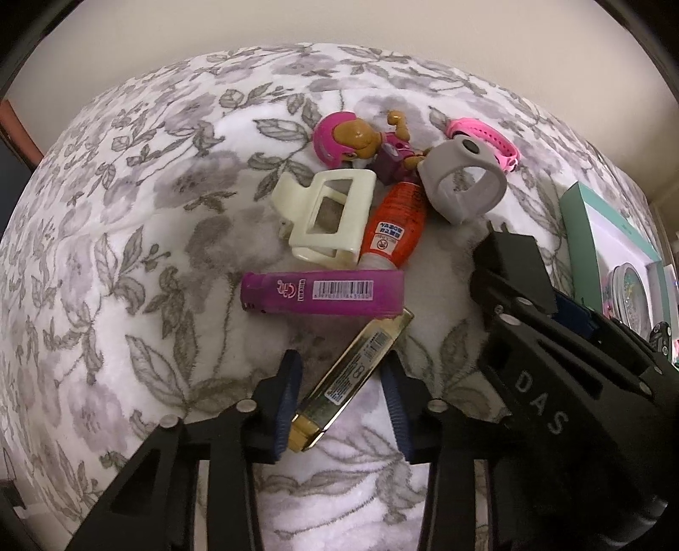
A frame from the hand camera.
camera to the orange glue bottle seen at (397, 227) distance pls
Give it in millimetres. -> 127
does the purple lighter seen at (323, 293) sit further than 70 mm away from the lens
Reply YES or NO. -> YES
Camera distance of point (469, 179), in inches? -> 6.4
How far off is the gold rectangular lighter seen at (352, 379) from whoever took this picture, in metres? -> 0.099
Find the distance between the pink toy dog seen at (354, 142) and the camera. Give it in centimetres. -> 13.1
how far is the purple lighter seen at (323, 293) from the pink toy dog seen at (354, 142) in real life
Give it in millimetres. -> 90
